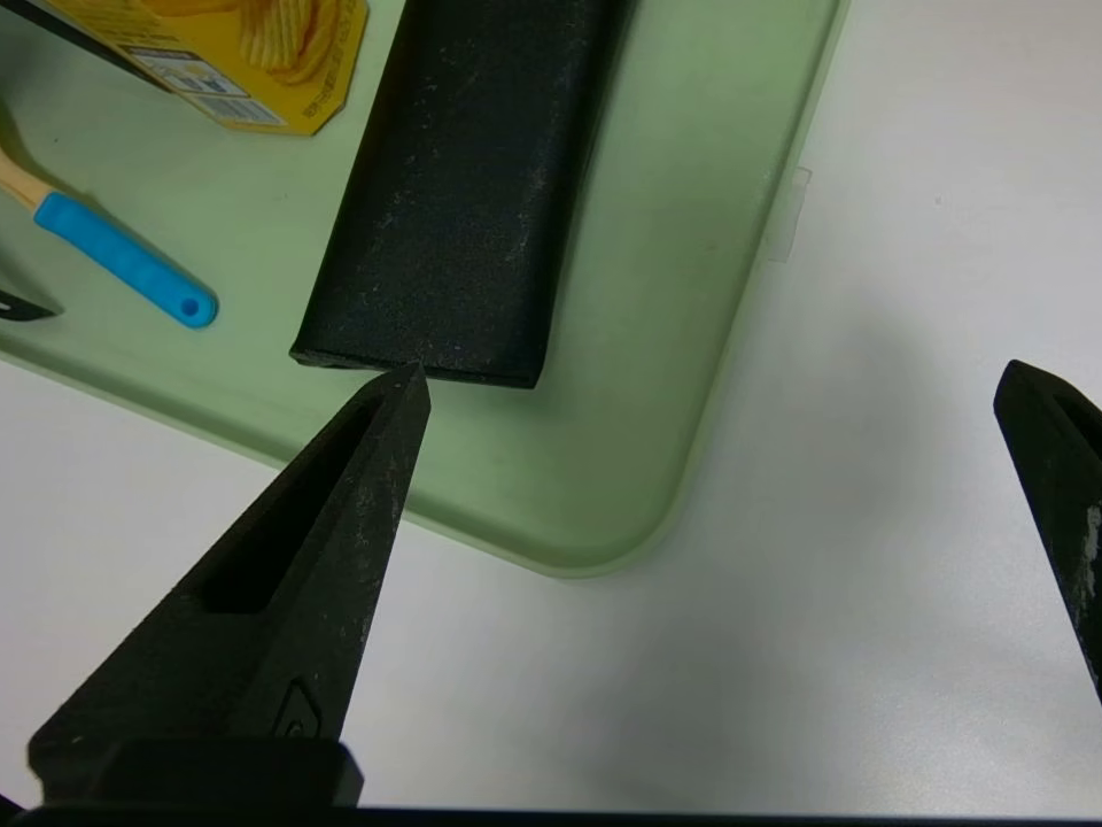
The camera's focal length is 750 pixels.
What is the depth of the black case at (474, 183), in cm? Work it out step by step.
True size ≈ 6.5 cm
Endpoints: (357, 154), (572, 208)
Size in the image = √((572 − 357)² + (208 − 154)²) = 222 px
Distance from the camera = focal length × true size / size in the image = 750 × 6.5 / 222 = 22.0 cm
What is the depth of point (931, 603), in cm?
20.2
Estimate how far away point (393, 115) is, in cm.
21.7
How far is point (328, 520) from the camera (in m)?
0.085
